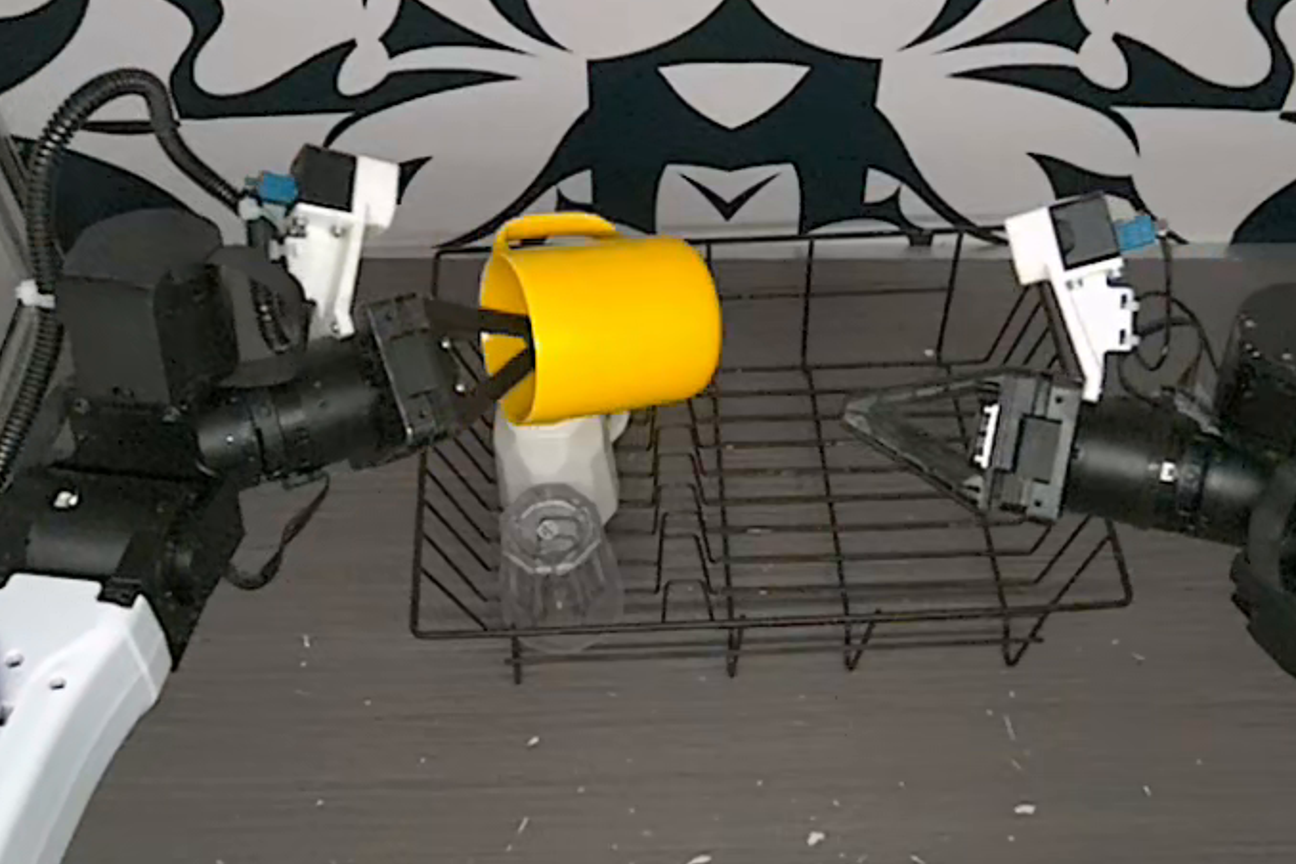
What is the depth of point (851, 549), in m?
1.026
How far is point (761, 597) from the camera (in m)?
0.995
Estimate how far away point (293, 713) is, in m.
0.979
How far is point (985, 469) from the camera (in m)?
0.618
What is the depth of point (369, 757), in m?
0.958
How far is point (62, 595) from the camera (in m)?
0.523
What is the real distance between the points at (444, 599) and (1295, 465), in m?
0.540
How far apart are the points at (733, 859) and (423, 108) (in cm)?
63.4
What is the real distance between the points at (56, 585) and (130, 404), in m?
0.082
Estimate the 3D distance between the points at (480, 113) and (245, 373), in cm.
58.5
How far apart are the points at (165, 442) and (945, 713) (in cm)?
57.7
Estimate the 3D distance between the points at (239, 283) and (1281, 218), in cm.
96.9
